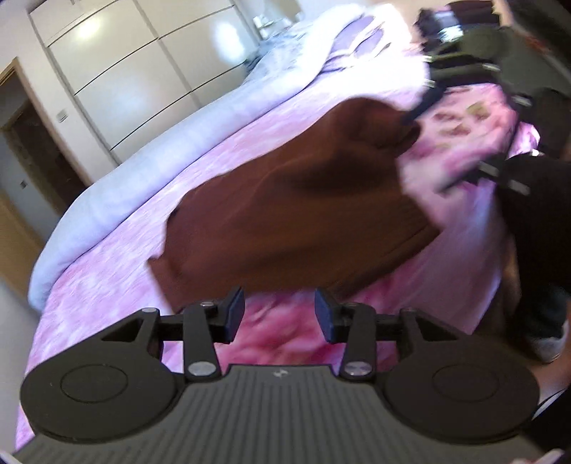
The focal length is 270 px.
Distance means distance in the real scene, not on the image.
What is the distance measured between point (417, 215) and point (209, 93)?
7.440ft

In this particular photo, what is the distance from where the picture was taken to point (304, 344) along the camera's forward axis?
7.46 inches

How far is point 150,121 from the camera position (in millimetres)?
1902

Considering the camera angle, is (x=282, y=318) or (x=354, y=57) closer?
(x=282, y=318)

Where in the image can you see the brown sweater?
[293,211]

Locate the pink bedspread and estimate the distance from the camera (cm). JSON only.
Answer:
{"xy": [106, 271], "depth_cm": 53.8}

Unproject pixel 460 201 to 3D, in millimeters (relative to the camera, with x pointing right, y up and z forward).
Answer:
(186, 26, 223)

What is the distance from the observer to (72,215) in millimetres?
782

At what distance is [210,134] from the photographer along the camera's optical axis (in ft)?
2.781

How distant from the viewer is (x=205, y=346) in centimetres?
7.0

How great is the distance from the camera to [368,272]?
8.18 inches

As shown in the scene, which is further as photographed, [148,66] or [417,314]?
[148,66]

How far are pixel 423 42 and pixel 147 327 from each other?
3.845 ft

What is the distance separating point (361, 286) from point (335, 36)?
3.857 feet

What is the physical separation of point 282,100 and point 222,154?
35.7cm

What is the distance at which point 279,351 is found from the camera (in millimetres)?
194

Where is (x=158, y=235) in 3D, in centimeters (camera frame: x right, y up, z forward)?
(-25.7, -1.8, 53.0)

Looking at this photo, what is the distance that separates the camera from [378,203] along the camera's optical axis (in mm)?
254

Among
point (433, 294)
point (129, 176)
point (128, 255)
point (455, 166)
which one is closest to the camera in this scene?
point (433, 294)
